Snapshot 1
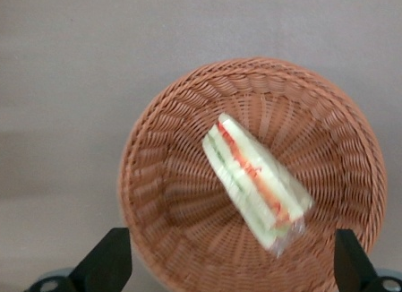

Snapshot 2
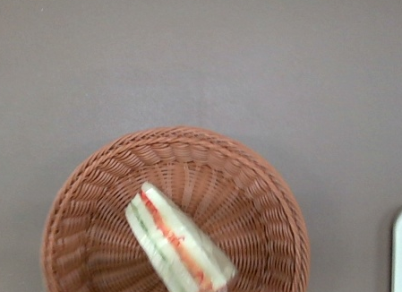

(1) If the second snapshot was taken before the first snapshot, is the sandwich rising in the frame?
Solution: Yes
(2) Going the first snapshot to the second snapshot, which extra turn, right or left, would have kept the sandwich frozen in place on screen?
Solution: Left
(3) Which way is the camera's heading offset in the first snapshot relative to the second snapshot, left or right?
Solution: Left
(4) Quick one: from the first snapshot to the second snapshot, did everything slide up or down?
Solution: Down
